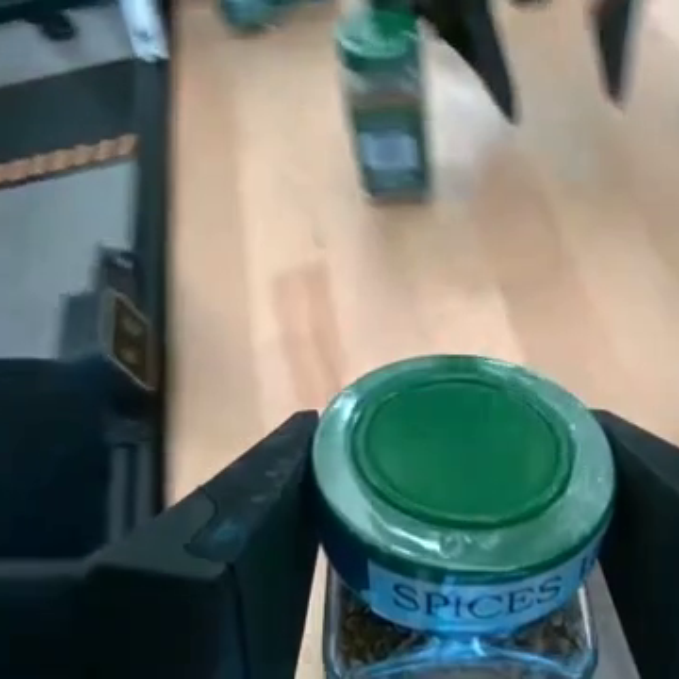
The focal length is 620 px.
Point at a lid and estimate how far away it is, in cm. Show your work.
Pixel: (463, 451)
Edges: (315, 469), (612, 469)
Apparent span = 612 - 315 = 297 px
Actual span: about 4.1 cm
Distance = focal length * actual span / apparent span = 620 * 4.1 / 297 = 8.6 cm
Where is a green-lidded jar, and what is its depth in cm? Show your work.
Pixel: (378, 40)
Edges: (347, 106), (423, 100)
Apparent span = sqrt((423 - 347)^2 + (106 - 100)^2) = 76 px
Actual span: about 4.0 cm
Distance = focal length * actual span / apparent span = 620 * 4.0 / 76 = 32.6 cm
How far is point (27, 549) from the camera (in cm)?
29.7
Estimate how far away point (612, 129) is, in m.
0.414
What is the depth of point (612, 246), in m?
0.359
